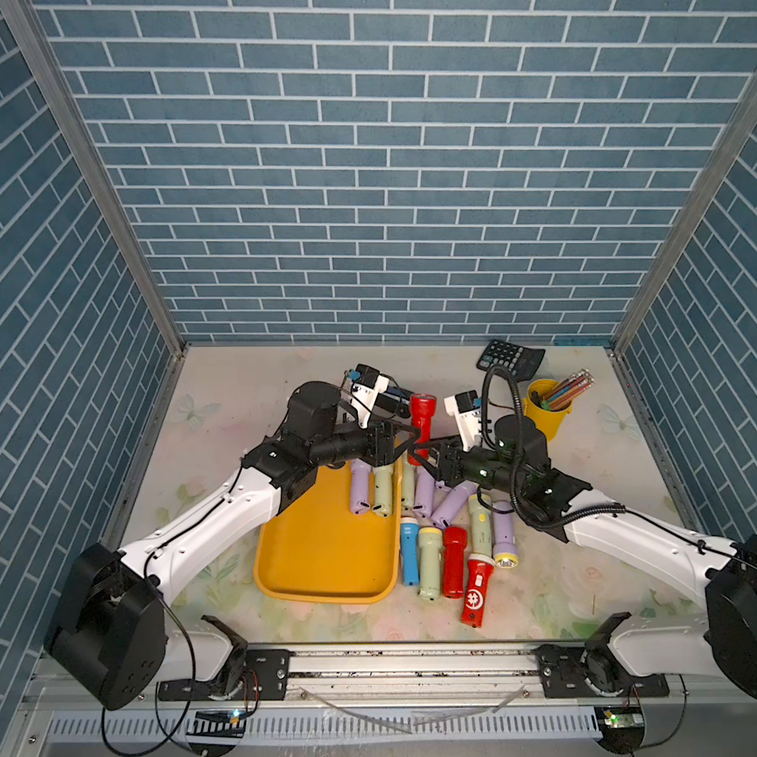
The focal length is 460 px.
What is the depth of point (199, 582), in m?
0.85
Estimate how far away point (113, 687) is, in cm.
41.2
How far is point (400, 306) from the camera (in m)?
1.20
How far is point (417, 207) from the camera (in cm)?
98.8
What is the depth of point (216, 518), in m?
0.50
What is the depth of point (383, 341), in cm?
128.7
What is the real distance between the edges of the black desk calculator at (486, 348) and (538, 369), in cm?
14.3
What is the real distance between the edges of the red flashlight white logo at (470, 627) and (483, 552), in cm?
12.3
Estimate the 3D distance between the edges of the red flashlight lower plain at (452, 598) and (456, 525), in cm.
12.8
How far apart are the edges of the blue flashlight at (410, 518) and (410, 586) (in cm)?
12.1
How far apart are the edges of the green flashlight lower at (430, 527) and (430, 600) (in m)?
0.12
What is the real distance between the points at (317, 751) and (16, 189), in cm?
97.5
